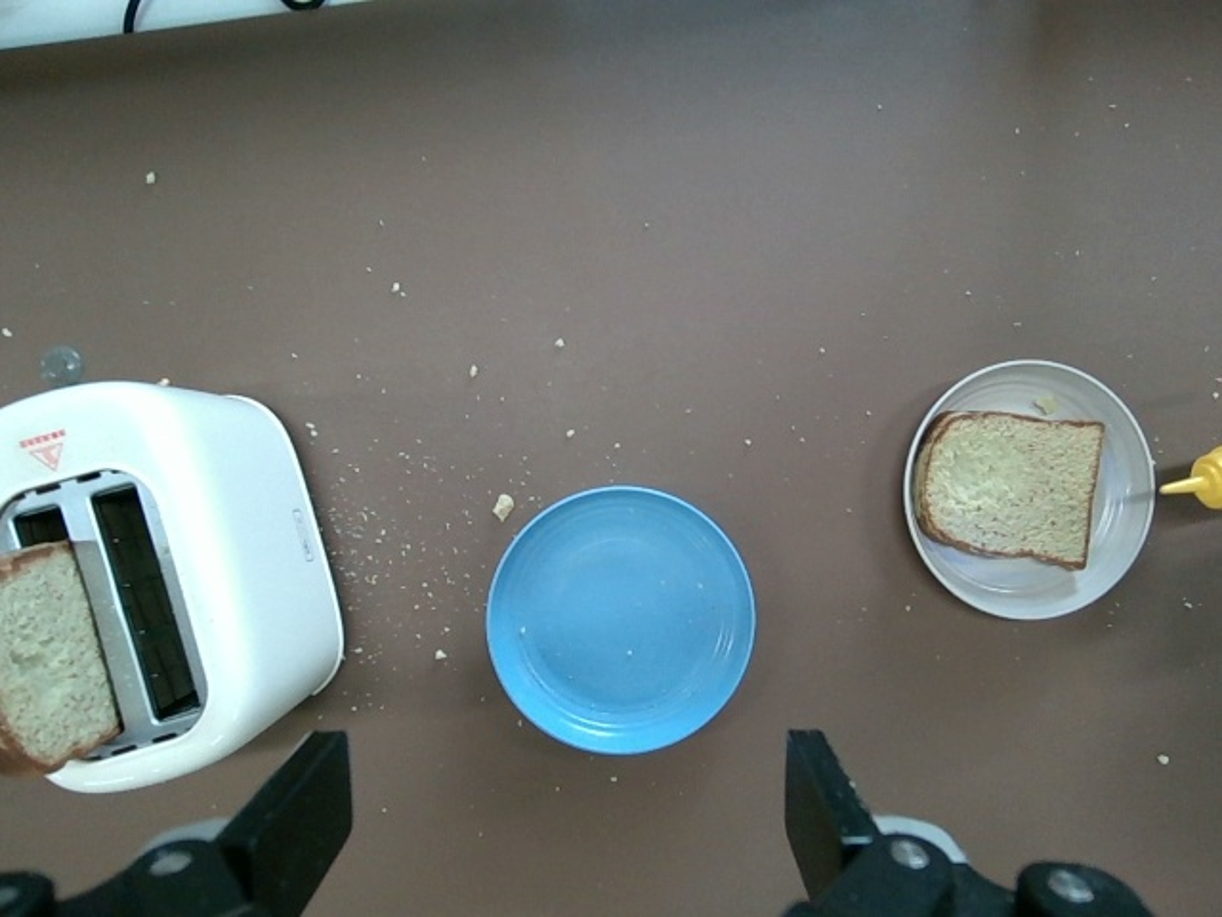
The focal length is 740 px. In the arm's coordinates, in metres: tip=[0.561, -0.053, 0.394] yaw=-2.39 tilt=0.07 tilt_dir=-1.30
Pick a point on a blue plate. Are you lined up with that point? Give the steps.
Blue plate: at (621, 602)
Going straight down, the gripper lands at: (587, 537)
Gap right in the picture ≈ 0.024 m
Gap up in the picture ≈ -0.050 m
Picture right, in the arm's axes = (cos(yaw), sin(yaw)) = (cos(-2.39), sin(-2.39)) = (-0.731, -0.683)
Picture up, in the arm's axes = (-sin(yaw), cos(yaw)) = (0.683, -0.731)
Move = gap right × picture right + gap up × picture up = 0.024 × (-0.731, -0.683) + (-0.050) × (0.683, -0.731) = (-0.052, 0.020) m
Target = tip + move = (0.561, -0.053) + (-0.052, 0.020) = (0.509, -0.033) m
Length of the move = √((-0.052)² + 0.020²) = 0.056 m
Lined up (within 0.02 m)? 0.056 ≥ 0.02, so no
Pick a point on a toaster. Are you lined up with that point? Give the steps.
Toaster: at (176, 495)
Going straight down, the gripper lands at: (587, 537)
Gap right in the picture ≈ -0.219 m
Gap up in the picture ≈ 0.046 m
Picture right, in the arm's axes = (cos(yaw), sin(yaw)) = (cos(-2.39), sin(-2.39)) = (-0.731, -0.683)
Picture up, in the arm's axes = (-sin(yaw), cos(yaw)) = (0.683, -0.731)
Move = gap right × picture right + gap up × picture up = -0.219 × (-0.731, -0.683) + 0.046 × (0.683, -0.731) = (0.192, 0.116) m
Target = tip + move = (0.561, -0.053) + (0.192, 0.116) = (0.753, 0.063) m
Length of the move = √(0.192² + 0.116²) = 0.224 m
Lined up (within 0.02 m)? 0.224 ≥ 0.02, so no
